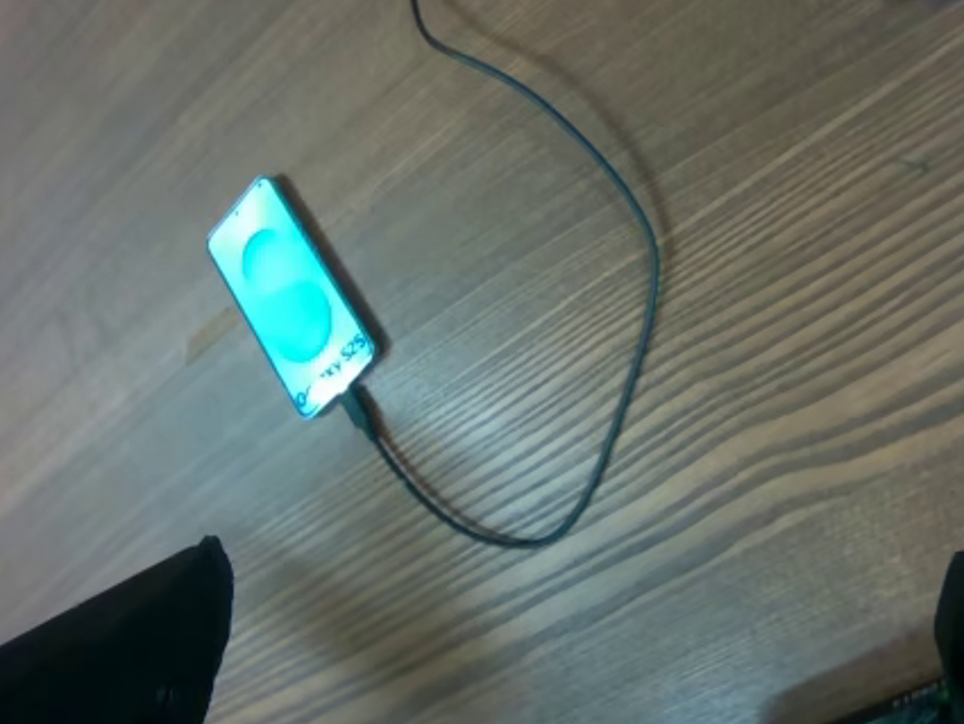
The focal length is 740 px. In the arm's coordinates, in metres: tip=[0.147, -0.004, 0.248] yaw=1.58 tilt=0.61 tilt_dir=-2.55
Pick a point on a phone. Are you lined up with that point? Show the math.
Phone: at (316, 343)
Spot straight below the gripper: (793, 429)
Error right in the picture ≈ -0.274 m
Error up in the picture ≈ 0.041 m
Picture right, in the arm's axes = (cos(yaw), sin(yaw)) = (cos(1.58), sin(1.58)) = (-0.009, 1.000)
Picture up, in the arm's axes = (-sin(yaw), cos(yaw)) = (-1.000, -0.009)
Move = error right × picture right + error up × picture up = -0.274 × (-0.009, 1.000) + 0.041 × (-1.000, -0.009) = (-0.039, -0.274) m
Target = tip + move = (0.147, -0.004) + (-0.039, -0.274) = (0.108, -0.278) m
Length of the move = √((-0.039)² + (-0.274)²) = 0.277 m
Lined up (within 0.02 m)? 0.277 ≥ 0.02, so no
